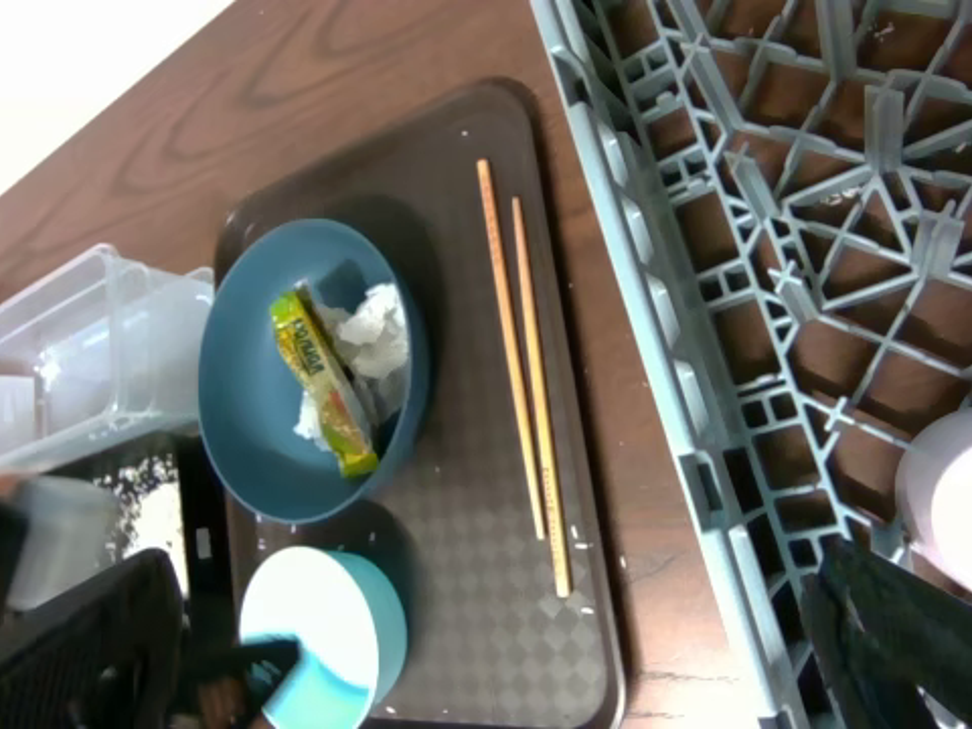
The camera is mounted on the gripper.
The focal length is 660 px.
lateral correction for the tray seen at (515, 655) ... Right
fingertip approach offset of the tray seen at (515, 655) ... 20.6 cm
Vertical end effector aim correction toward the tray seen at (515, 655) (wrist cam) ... Down
